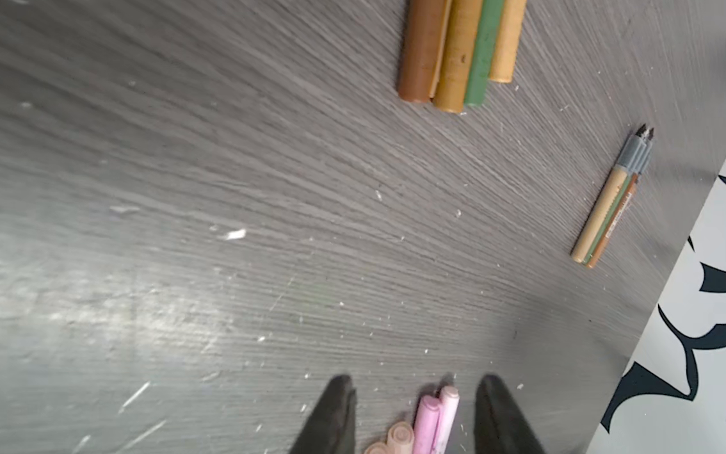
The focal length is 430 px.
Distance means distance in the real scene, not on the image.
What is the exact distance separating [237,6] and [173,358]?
113 mm

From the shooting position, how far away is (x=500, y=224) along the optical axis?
262 millimetres

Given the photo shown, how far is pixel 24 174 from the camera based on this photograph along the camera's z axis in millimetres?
115

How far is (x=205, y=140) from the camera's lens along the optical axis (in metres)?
0.136

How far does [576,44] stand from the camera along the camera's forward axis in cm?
23.6

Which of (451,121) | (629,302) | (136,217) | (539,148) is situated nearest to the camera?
(136,217)

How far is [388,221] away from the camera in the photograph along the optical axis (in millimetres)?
200

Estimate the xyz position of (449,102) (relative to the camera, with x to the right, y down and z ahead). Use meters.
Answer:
(0.038, -0.050, 0.175)

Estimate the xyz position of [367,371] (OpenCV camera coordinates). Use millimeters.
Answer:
(5, 68, 237)

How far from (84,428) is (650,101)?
41.4 centimetres

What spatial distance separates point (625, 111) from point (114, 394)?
1.170ft

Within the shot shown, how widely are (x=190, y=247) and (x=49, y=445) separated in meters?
0.066

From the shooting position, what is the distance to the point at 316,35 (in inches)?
5.56

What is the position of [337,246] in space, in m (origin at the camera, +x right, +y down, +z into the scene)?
(-0.009, 0.006, 0.188)

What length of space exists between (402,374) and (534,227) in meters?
0.129

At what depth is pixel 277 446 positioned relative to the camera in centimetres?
21.8

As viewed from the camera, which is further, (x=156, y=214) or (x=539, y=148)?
(x=539, y=148)

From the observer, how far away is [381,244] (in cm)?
20.4

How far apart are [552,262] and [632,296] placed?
0.281 m

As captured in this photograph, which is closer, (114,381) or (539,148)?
(114,381)

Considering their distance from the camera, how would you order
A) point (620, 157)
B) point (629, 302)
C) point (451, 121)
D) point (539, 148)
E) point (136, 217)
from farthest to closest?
point (629, 302), point (620, 157), point (539, 148), point (451, 121), point (136, 217)

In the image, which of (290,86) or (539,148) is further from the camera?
(539,148)

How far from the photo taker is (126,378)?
157mm
